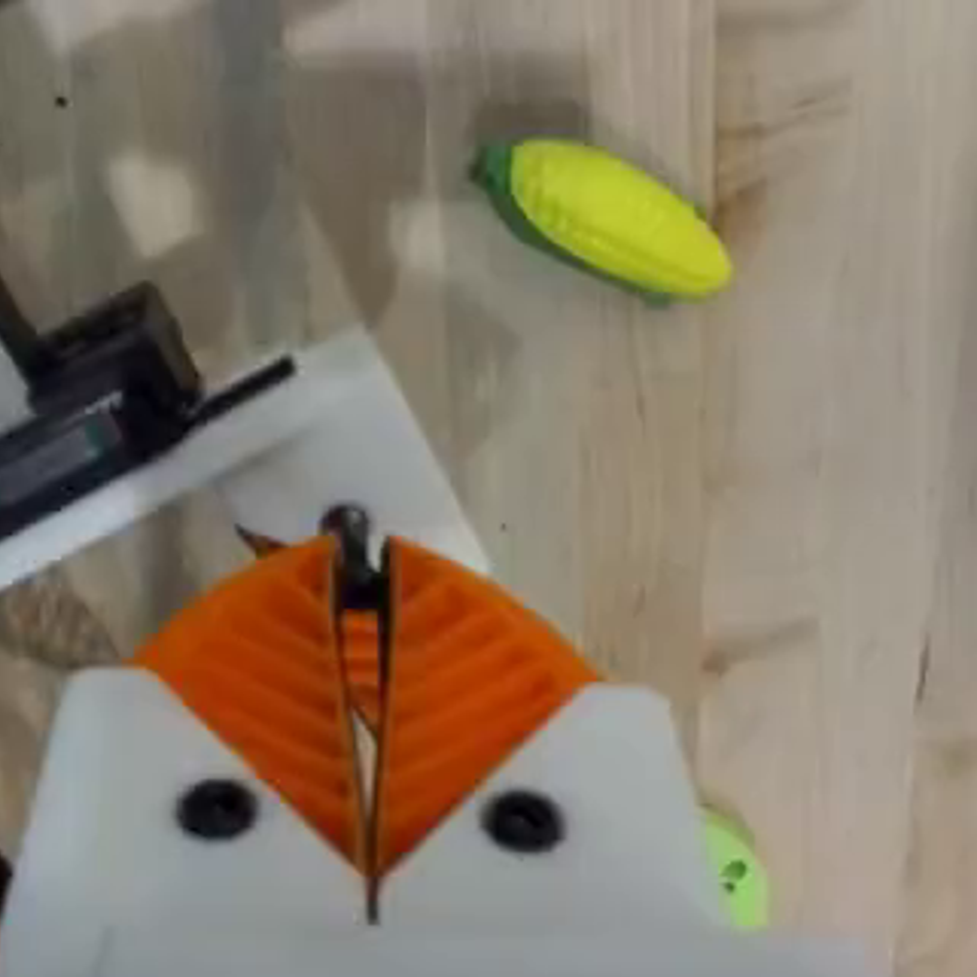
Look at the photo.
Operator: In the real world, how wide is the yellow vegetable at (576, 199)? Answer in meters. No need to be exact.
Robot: 0.03 m, roughly.
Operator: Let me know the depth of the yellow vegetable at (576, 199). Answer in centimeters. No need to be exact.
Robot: Depth: 34 cm.
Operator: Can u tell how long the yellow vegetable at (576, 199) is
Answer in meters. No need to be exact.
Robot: I'd say 0.09 m.
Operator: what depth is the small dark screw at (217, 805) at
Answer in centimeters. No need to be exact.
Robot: The camera is 12 cm from the small dark screw at (217, 805).
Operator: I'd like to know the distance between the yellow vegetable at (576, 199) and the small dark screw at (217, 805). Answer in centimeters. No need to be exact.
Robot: Best guess: 27 cm.
